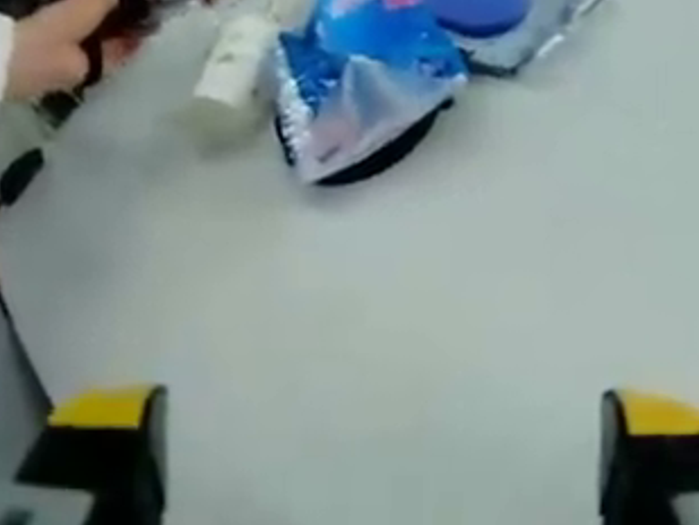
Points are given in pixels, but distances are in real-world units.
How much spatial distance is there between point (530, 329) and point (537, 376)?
0.019 m

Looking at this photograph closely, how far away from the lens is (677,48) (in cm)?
19.7

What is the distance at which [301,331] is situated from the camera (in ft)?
0.722

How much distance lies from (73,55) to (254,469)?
0.307 metres

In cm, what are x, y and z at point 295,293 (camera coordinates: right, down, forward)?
(-2.7, 1.5, 23.5)

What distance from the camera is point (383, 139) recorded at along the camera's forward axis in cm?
23.1

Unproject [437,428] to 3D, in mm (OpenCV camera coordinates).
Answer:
(32, 63, 167)

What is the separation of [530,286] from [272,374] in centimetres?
12.0

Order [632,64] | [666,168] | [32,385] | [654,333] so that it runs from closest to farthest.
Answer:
1. [654,333]
2. [666,168]
3. [632,64]
4. [32,385]

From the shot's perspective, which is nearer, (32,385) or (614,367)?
(614,367)

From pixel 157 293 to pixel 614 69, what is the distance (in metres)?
0.303

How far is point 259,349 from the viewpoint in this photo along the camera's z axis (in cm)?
22.6

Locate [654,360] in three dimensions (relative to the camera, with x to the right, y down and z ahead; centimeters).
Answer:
(10.5, 3.9, 14.0)

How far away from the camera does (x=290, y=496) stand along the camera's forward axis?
177mm

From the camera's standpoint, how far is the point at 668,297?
0.148 meters

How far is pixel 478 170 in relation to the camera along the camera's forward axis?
22.2 centimetres

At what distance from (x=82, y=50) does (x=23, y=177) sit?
38.1cm

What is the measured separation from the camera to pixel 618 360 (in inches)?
5.80

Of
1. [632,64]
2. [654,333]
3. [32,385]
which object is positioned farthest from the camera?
[32,385]

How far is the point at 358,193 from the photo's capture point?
25.1 centimetres

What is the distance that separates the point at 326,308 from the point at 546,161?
0.124m

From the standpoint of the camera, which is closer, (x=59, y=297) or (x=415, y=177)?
(x=415, y=177)

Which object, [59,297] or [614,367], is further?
[59,297]
